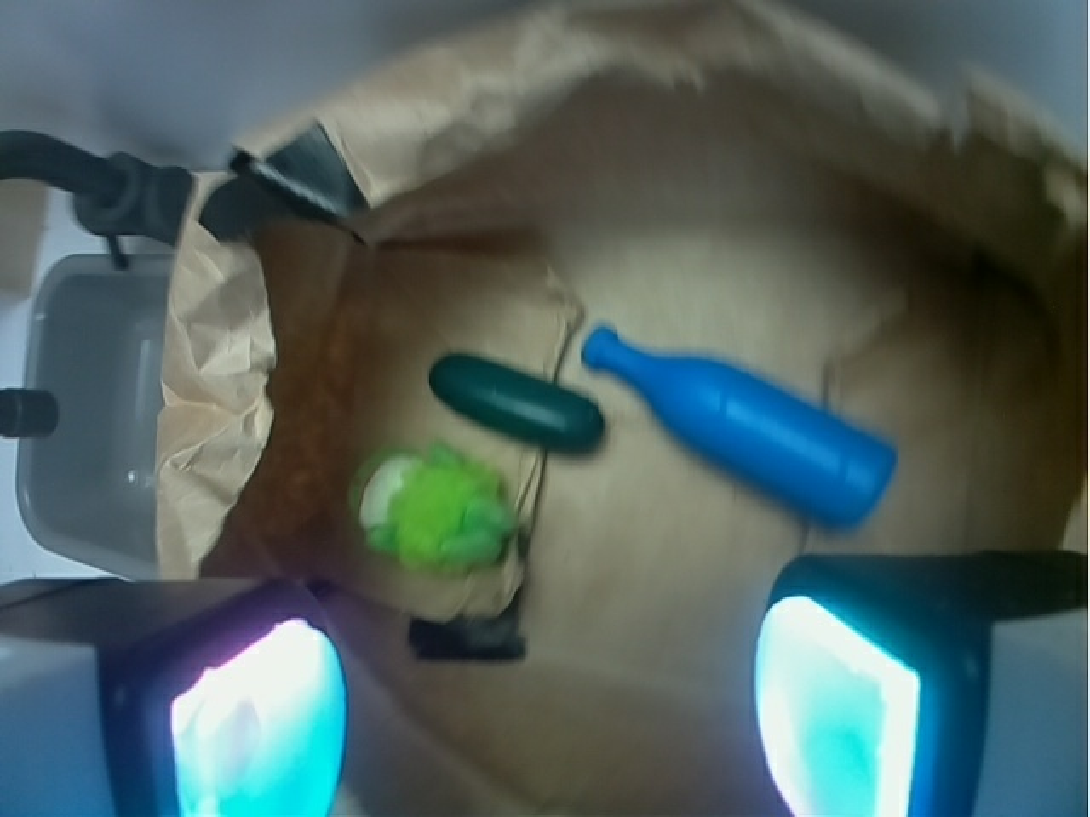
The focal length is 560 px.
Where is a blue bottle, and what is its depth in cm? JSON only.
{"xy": [796, 451], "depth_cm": 17.7}
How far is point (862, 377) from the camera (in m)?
0.20
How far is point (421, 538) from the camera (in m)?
0.20
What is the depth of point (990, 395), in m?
0.18
